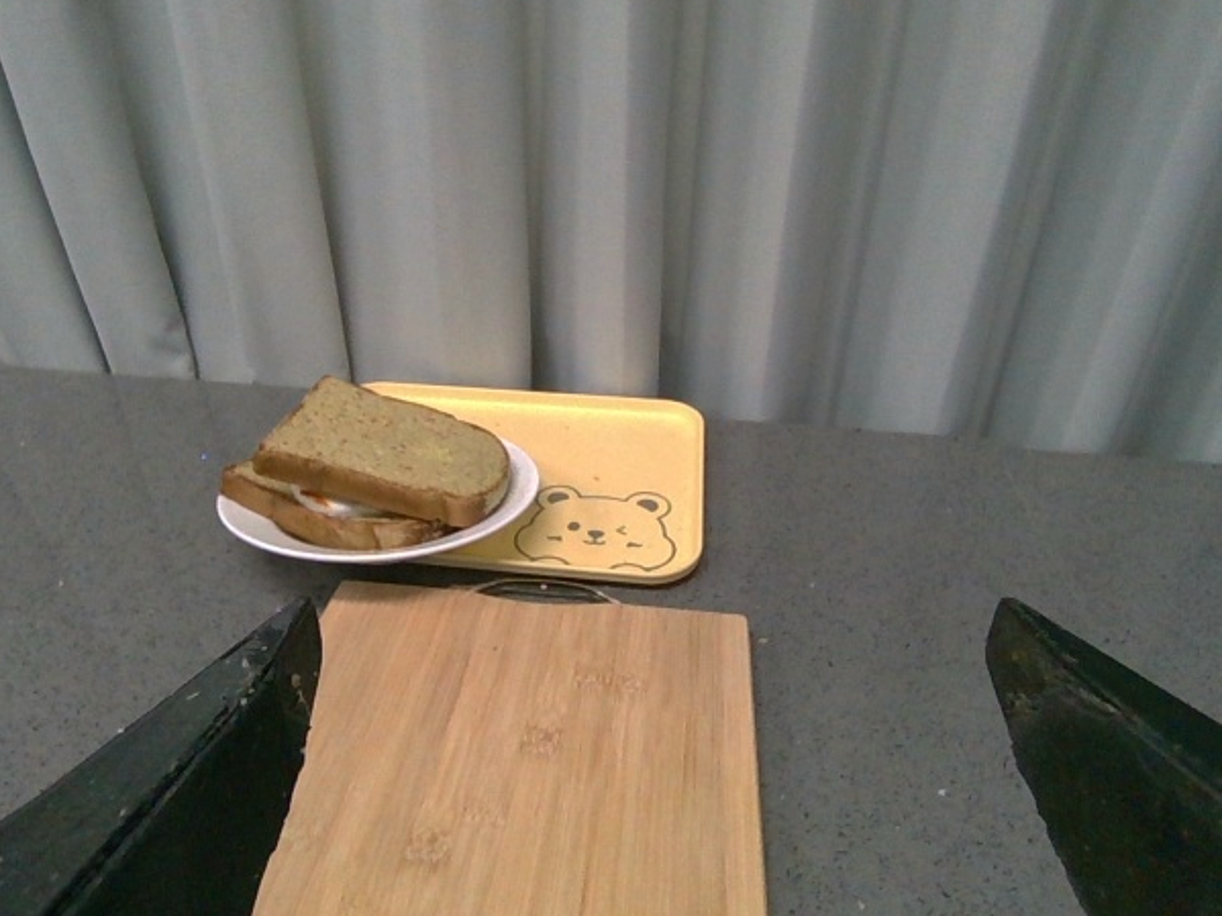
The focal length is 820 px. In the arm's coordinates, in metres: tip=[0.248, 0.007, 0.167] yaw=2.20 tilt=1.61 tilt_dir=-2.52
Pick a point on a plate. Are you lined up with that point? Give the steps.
Plate: pixel (253, 531)
Going straight down, the gripper lands: below the image
Offset right in the image ≈ -0.201 m
Offset up in the image ≈ 0.320 m
Image right, in the arm's axes = (cos(yaw), sin(yaw)) = (cos(2.20), sin(2.20)) = (-0.589, 0.808)
Image up, in the arm's axes = (-sin(yaw), cos(yaw)) = (-0.808, -0.589)
Move = offset right × image right + offset up × image up = -0.201 × (-0.589, 0.808) + 0.320 × (-0.808, -0.589) = (-0.140, -0.351) m
Goal = tip + move = (0.248, 0.007) + (-0.140, -0.351) = (0.108, -0.344) m
Length of the move = √((-0.140)² + (-0.351)²) = 0.378 m
Lined up (within 0.02 m)? 0.378 ≥ 0.02, so no
